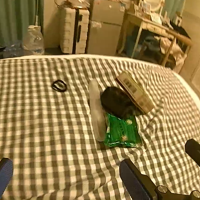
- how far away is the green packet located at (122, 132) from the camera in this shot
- 10.4in
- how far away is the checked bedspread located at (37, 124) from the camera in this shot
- 9.6in
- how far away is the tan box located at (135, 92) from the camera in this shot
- 10.5in
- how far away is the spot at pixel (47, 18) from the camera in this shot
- 60.4in
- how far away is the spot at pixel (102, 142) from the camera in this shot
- 10.1in
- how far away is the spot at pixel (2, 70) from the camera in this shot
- 12.3in
